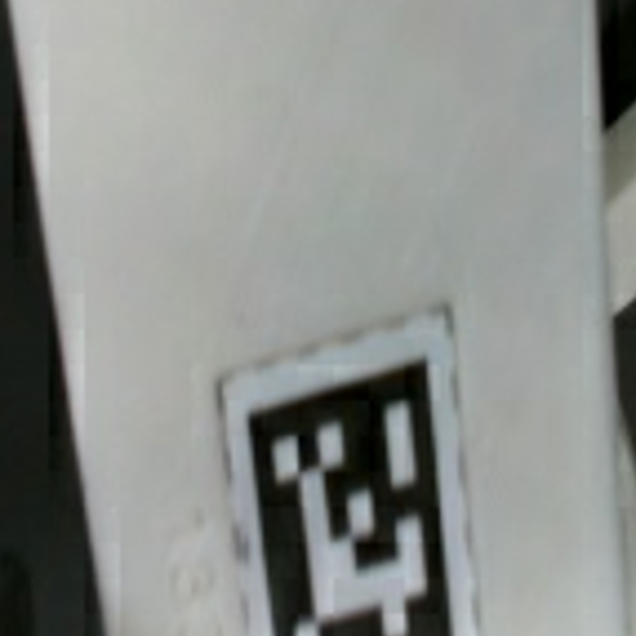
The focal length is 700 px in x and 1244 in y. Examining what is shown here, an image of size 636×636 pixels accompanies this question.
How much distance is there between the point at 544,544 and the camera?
0.253 ft

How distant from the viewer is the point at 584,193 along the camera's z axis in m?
0.07

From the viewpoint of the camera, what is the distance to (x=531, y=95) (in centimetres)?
7.0

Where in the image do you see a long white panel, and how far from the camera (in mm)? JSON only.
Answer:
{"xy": [282, 162], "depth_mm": 73}

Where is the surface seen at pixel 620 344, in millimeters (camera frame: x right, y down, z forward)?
(110, 5, 253)

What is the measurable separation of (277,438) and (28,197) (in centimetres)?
21.3

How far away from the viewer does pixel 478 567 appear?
0.256 ft

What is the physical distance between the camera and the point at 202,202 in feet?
0.24

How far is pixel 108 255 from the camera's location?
0.08 m

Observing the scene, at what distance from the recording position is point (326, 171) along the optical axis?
0.07 m

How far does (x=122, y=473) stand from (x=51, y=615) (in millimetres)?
254

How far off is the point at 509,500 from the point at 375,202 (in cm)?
2.4

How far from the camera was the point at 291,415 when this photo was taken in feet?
0.25

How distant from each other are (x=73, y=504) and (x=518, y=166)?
258mm

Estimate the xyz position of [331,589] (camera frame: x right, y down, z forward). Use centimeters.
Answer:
(0.2, 1.7, 8.0)
